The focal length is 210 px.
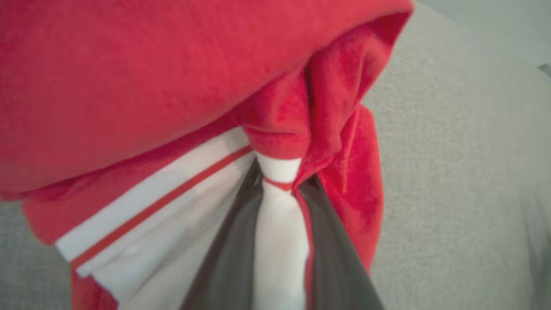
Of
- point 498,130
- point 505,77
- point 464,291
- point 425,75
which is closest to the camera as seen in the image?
point 464,291

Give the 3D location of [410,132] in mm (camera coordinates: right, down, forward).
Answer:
(118, -14, 183)

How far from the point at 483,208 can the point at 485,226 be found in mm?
18

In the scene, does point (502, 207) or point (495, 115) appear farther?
point (495, 115)

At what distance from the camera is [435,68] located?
0.225 m

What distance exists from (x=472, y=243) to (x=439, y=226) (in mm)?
52

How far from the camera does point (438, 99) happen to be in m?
0.211

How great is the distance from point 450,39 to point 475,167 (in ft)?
0.560

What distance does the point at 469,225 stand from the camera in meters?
0.189

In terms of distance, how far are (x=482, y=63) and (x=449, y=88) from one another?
13.2 centimetres

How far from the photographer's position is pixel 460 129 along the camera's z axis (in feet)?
0.699

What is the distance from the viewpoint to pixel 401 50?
0.209 m

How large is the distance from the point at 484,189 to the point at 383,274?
0.158m

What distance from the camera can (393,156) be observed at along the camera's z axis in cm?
17.0

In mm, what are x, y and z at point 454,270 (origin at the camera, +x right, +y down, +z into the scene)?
(154, 106, 173)

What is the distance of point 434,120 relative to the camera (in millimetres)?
200

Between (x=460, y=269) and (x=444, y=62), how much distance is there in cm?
21.8

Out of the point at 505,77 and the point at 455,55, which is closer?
the point at 455,55

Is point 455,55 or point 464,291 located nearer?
point 464,291

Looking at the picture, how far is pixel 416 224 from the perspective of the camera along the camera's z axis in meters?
0.165

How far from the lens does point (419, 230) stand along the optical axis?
16.5 cm

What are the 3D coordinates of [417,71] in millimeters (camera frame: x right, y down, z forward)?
(144, -77, 210)

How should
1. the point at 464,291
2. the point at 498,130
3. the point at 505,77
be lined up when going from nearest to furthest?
the point at 464,291, the point at 498,130, the point at 505,77
